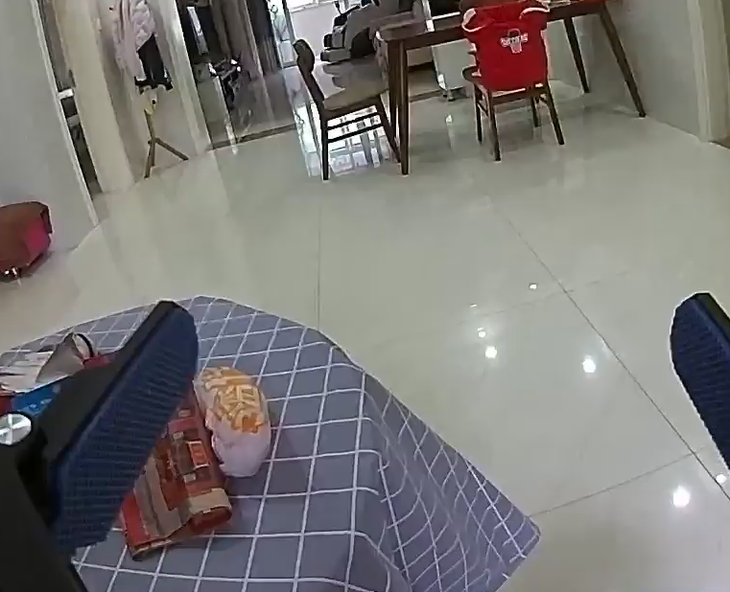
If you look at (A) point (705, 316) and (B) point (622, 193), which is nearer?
(A) point (705, 316)

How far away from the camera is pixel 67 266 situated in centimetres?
307.0

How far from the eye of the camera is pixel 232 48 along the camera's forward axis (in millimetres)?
4854

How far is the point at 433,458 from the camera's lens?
581 mm

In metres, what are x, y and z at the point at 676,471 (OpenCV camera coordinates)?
(0.615, 0.402, 1.067)

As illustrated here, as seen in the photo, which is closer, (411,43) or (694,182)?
(694,182)

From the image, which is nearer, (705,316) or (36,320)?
(705,316)

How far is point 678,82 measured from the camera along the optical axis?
2462 mm

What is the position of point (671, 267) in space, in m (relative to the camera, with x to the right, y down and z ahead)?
(0.964, -0.051, 1.698)

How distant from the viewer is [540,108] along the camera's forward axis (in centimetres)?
352.8

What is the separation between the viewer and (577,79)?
359.3 centimetres

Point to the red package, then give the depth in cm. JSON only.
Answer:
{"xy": [174, 488], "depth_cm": 39.2}

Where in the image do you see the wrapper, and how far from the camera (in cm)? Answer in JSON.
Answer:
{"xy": [236, 413], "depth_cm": 41.7}

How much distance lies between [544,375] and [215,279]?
1.524 meters

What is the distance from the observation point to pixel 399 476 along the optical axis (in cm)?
45.9

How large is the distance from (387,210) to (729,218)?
4.949 ft

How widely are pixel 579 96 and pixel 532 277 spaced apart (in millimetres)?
2288

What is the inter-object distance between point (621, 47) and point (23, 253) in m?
3.657

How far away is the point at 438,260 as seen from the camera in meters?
2.180
